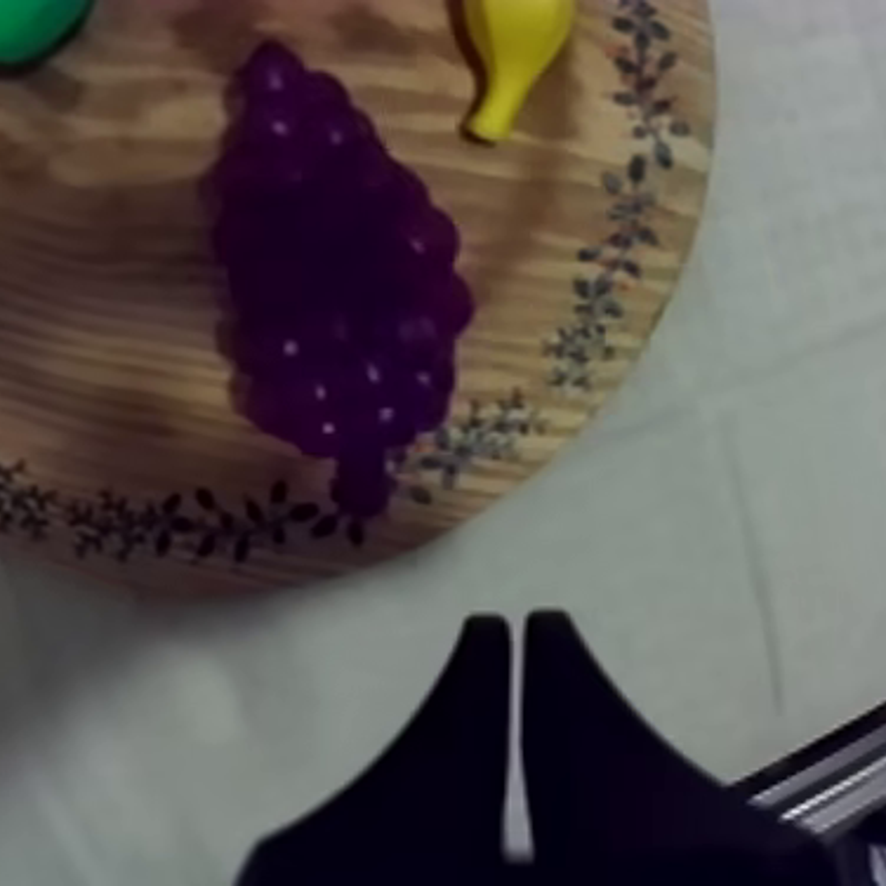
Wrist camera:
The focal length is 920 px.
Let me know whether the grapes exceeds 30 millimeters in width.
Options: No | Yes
Yes
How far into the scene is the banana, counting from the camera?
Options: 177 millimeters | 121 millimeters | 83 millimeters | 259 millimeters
259 millimeters
